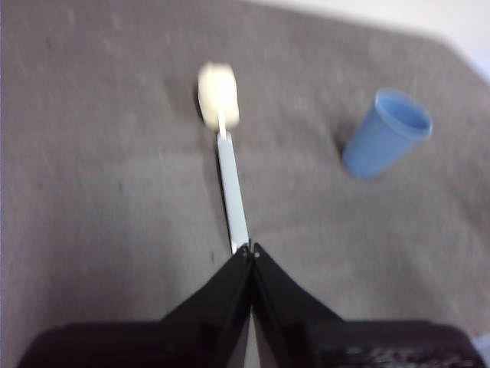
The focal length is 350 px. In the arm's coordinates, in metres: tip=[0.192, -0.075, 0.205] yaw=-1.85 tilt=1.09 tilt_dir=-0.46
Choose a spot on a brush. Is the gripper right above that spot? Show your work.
Brush: pixel (230, 185)
Going straight down, the gripper lands: below the image
Offset right in the image ≈ 0.035 m
Offset up in the image ≈ 0.189 m
Image right, in the arm's axes = (cos(yaw), sin(yaw)) = (cos(-1.85), sin(-1.85)) = (-0.276, -0.961)
Image up, in the arm's axes = (-sin(yaw), cos(yaw)) = (0.961, -0.276)
Move = offset right · image right + offset up · image up = 0.035 · (-0.276, -0.961) + 0.189 · (0.961, -0.276) = (0.172, -0.086) m
Goal = tip + move = (0.192, -0.075) + (0.172, -0.086) = (0.364, -0.161) m
Distance to move = √(0.172² + (-0.086)²) = 0.192 m
Lined up (within 0.02 m)? 0.192 ≥ 0.02, so no
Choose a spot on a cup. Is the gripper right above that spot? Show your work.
Cup: pixel (384, 134)
Going straight down, the gripper lands: below the image
Offset right in the image ≈ 0.218 m
Offset up in the image ≈ 0.269 m
Image right, in the arm's axes = (cos(yaw), sin(yaw)) = (cos(-1.85), sin(-1.85)) = (-0.276, -0.961)
Image up, in the arm's axes = (-sin(yaw), cos(yaw)) = (0.961, -0.276)
Move = offset right · image right + offset up · image up = 0.218 · (-0.276, -0.961) + 0.269 · (0.961, -0.276) = (0.198, -0.284) m
Goal = tip + move = (0.192, -0.075) + (0.198, -0.284) = (0.390, -0.359) m
Distance to move = √(0.198² + (-0.284)²) = 0.346 m
Lined up (within 0.02 m)? 0.346 ≥ 0.02, so no
